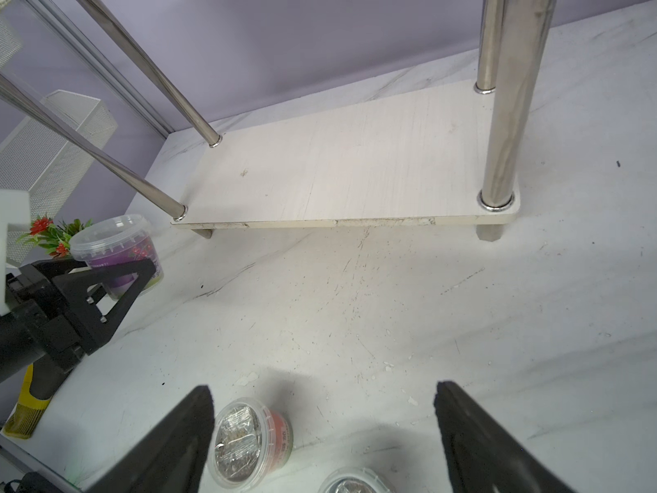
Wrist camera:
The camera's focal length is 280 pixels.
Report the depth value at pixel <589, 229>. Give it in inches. 11.5
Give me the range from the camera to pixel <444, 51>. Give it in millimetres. 518
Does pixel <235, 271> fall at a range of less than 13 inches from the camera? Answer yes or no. no
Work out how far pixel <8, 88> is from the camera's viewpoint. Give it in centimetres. 26.9
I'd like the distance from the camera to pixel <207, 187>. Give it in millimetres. 470
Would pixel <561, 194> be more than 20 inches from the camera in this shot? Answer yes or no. no
